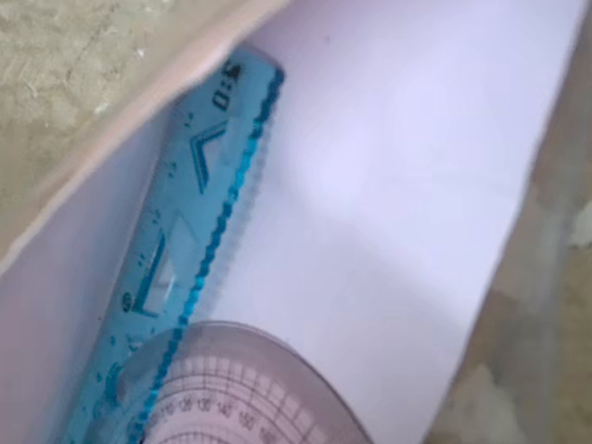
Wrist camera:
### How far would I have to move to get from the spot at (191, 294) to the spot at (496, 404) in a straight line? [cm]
6.2 cm

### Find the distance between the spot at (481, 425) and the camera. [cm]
9.6 cm

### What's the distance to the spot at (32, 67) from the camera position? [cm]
15.8 cm

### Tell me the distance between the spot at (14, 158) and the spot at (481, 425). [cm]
14.2 cm

